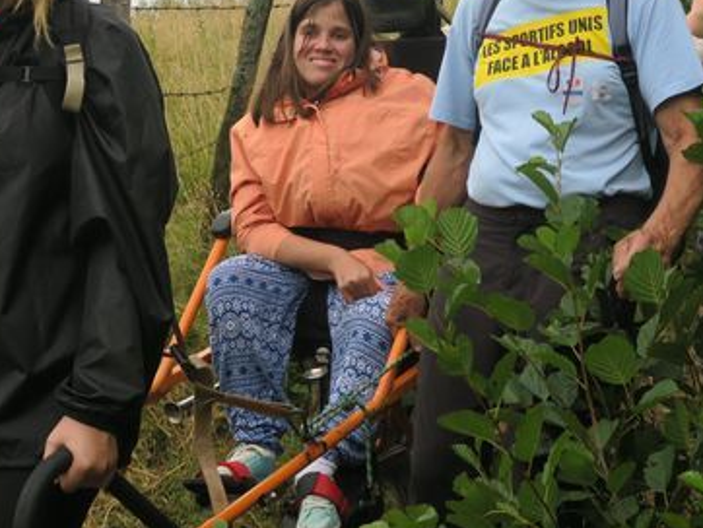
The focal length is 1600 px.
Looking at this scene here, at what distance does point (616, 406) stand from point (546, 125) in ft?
1.75

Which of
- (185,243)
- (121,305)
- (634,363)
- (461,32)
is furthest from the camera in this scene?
(185,243)

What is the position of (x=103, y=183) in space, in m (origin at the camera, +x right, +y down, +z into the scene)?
(-0.41, -0.13, 2.65)

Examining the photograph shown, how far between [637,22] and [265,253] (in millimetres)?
1721

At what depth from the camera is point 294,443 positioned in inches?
224

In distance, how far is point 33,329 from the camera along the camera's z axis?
2665 millimetres

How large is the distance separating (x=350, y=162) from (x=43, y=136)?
234 cm

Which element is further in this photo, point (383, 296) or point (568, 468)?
point (383, 296)

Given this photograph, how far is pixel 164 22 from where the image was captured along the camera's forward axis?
13405 millimetres

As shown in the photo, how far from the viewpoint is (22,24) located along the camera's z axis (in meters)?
2.74

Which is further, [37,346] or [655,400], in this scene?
[37,346]

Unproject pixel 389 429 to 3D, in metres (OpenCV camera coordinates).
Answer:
(0.12, 0.51, 4.98)

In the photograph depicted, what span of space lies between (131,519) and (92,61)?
9.66 ft

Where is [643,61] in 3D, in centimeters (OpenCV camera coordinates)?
(66, -46, 360)

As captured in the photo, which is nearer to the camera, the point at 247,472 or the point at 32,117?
the point at 32,117

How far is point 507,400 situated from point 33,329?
900 mm

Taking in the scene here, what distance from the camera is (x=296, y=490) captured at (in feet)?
15.0

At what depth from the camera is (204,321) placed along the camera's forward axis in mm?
6832

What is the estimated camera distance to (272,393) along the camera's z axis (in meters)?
4.88

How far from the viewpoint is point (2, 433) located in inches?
104

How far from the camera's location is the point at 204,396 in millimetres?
4528

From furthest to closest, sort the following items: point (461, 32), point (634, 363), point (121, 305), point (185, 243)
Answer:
point (185, 243) → point (461, 32) → point (121, 305) → point (634, 363)

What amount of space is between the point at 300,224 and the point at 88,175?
2.41 meters
